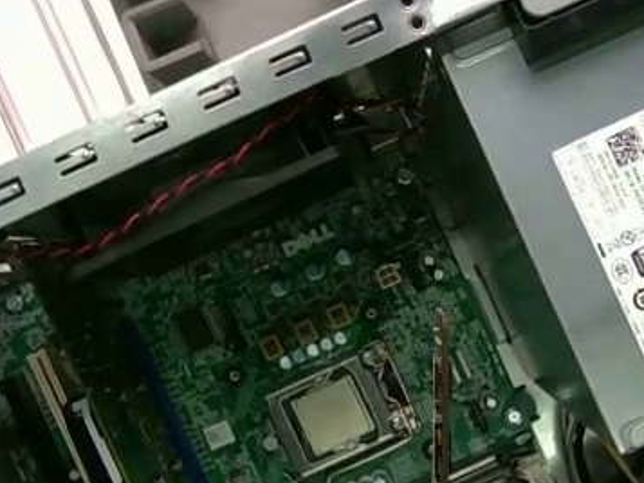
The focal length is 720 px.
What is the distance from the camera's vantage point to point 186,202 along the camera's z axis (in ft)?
0.720

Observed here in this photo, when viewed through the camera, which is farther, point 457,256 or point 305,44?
point 457,256

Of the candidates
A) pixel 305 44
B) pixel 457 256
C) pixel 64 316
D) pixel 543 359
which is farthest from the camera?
pixel 457 256

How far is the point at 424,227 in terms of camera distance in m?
0.356

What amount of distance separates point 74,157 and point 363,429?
0.205 metres

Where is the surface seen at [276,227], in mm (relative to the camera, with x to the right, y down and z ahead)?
(-22, -7, 362)

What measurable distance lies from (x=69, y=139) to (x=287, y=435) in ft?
0.651

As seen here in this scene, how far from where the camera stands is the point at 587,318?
8.26 inches

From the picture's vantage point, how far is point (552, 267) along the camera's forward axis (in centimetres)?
21.1

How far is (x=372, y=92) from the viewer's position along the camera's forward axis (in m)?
0.267

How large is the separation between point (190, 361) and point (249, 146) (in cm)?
18.1

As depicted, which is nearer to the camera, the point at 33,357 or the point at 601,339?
the point at 601,339

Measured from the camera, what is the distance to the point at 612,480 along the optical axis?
1.155 feet

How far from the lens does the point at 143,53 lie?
34.2 centimetres

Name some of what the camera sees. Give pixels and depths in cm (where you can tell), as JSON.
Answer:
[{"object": "ram", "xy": [441, 400]}, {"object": "grey power supply", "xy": [634, 238], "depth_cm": 20.9}, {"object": "processor", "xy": [331, 417], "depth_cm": 35.2}]

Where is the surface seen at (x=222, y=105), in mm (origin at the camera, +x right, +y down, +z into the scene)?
(-27, -38, 206)

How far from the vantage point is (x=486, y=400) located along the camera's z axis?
0.347 meters

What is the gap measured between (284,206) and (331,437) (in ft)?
0.413
